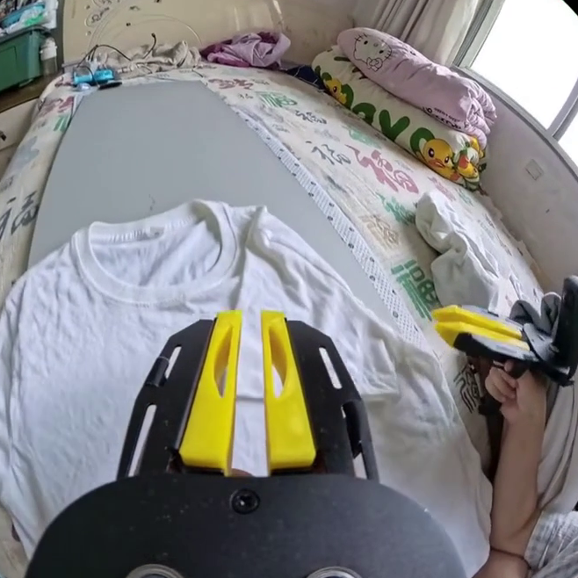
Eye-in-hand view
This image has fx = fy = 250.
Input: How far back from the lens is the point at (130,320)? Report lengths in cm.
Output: 22.1
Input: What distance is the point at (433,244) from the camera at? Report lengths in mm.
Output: 485
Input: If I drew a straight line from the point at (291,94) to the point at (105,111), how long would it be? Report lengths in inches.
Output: 30.1
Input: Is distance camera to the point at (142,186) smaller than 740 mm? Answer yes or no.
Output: yes
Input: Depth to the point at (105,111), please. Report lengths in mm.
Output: 461
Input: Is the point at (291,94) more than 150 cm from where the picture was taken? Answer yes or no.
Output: no
